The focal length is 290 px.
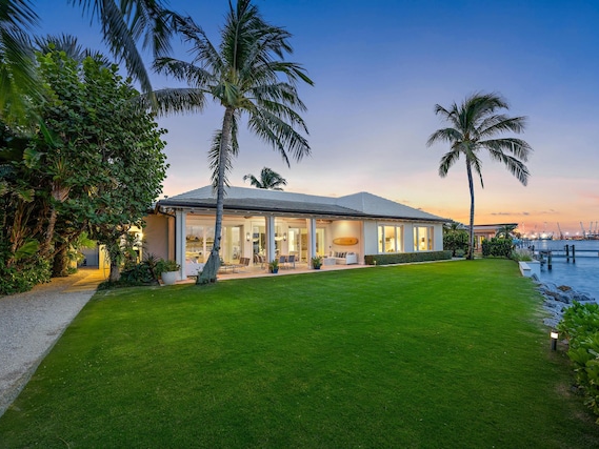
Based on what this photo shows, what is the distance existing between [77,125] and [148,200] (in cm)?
349

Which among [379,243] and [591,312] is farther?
[379,243]

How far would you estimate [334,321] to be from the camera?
629cm

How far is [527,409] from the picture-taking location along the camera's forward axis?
9.43 ft

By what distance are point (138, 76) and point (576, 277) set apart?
25.6 meters

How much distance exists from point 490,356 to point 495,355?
11 cm

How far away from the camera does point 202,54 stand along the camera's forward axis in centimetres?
1096

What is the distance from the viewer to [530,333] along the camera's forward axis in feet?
17.2

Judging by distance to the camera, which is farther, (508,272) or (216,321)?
(508,272)

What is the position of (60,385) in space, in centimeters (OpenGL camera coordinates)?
(-305, -206, -375)

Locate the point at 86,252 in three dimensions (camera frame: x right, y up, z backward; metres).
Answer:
(-15.32, -2.05, -21.08)

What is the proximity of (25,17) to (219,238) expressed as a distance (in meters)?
8.51

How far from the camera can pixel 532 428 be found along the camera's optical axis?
2.58 metres

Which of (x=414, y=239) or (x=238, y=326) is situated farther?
(x=414, y=239)

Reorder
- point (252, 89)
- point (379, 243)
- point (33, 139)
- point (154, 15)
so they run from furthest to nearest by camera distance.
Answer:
point (379, 243) > point (252, 89) > point (33, 139) > point (154, 15)

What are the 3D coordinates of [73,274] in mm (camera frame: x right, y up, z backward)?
(-12505, -2796, -16193)

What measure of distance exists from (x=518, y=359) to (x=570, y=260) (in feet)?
129

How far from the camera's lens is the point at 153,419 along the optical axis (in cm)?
291

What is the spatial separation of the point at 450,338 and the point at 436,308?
7.69 ft

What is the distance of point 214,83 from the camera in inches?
439

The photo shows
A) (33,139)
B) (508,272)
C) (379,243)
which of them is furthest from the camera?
(379,243)

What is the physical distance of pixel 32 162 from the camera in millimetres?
8615

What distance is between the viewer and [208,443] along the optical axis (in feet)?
8.24
